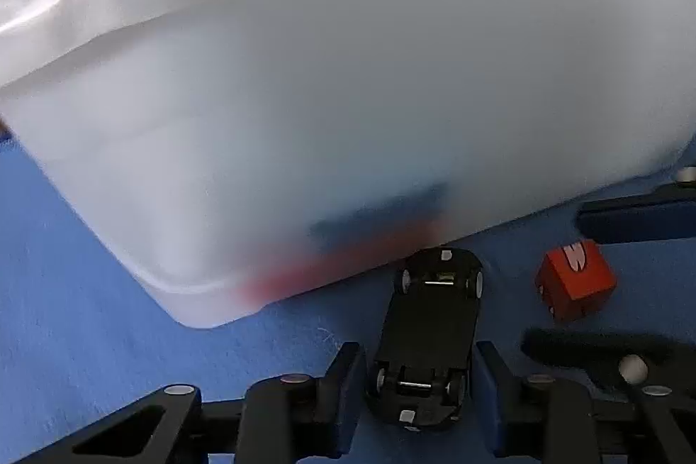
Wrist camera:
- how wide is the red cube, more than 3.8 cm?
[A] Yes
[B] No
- B
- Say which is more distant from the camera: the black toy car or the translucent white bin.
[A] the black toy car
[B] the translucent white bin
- A
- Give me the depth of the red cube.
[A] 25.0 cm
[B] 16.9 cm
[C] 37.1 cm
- B
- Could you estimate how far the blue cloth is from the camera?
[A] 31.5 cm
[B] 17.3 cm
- B
